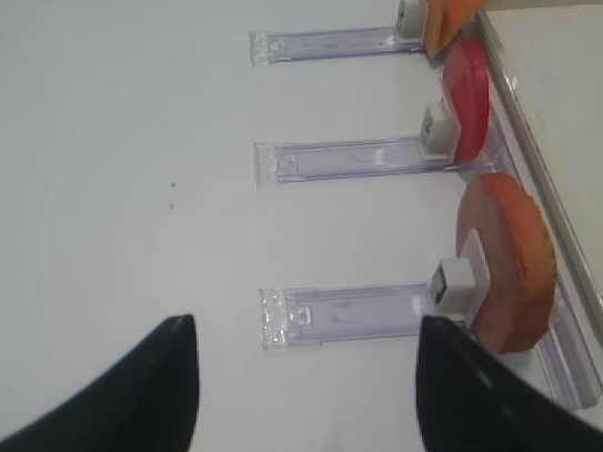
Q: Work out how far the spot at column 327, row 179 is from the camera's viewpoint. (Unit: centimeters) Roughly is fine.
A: 40
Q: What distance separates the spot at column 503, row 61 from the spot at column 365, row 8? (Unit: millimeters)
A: 141
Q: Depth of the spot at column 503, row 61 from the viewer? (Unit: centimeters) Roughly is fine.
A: 46
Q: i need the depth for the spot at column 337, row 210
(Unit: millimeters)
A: 386
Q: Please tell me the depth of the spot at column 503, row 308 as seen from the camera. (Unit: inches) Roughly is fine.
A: 11
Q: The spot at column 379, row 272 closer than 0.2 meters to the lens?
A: No
